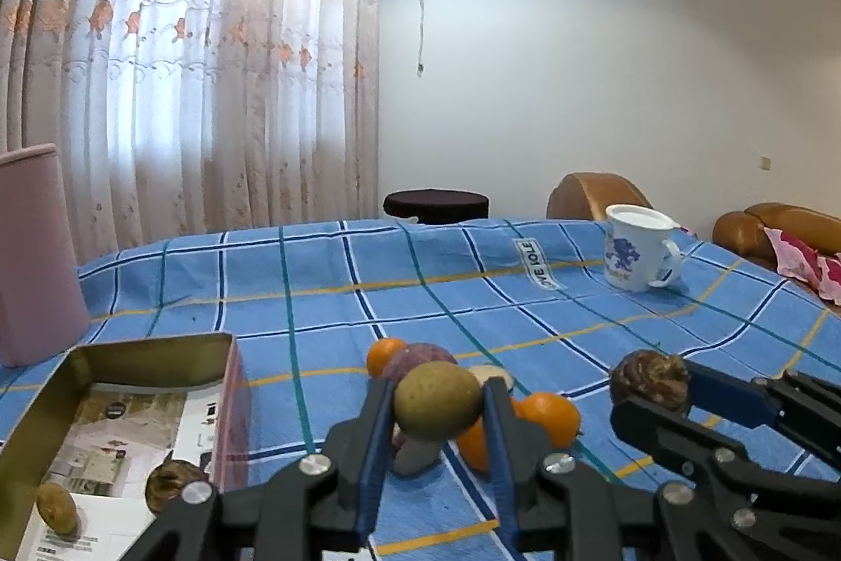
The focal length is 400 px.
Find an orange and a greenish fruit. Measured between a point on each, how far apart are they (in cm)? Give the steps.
Orange: pixel (551, 412), depth ≈ 21.5 cm
Greenish fruit: pixel (436, 403), depth ≈ 11.0 cm
Gap across the image ≈ 7.7 cm
Depth gap = 21.5 - 11.0 = 10.5 cm
Distance = √(gap across the image² + depth gap²) = √(7.7² + 10.5²) = 13.0 cm
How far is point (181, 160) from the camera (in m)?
1.07
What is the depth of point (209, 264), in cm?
41.2
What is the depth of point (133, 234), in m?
0.92
